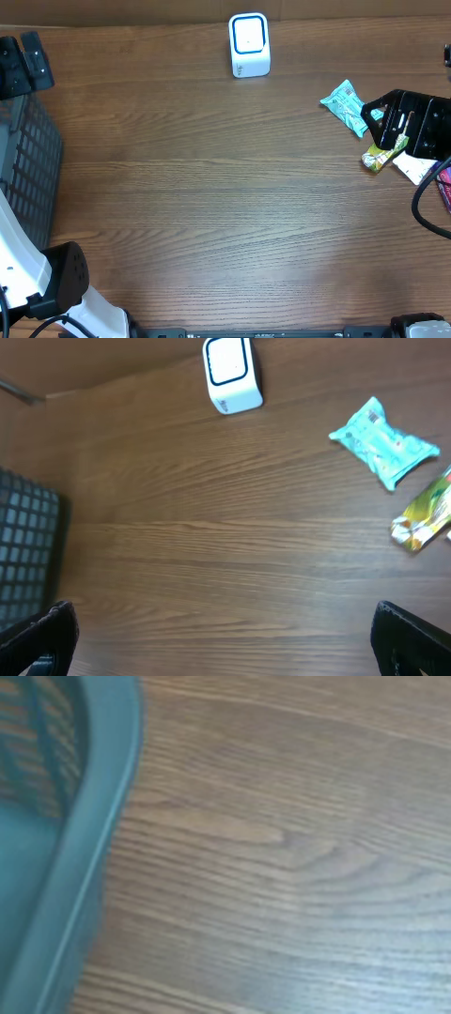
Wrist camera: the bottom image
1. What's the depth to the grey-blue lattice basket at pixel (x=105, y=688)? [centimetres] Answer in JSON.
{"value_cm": 24.5}
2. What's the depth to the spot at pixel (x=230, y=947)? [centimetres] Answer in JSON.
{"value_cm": 50.5}
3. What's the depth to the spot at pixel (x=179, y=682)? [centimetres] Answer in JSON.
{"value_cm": 55.0}
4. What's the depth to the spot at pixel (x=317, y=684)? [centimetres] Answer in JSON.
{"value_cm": 55.2}
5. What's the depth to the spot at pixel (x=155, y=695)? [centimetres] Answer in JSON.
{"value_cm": 54.7}
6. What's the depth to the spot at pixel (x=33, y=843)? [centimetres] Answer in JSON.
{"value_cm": 50.4}
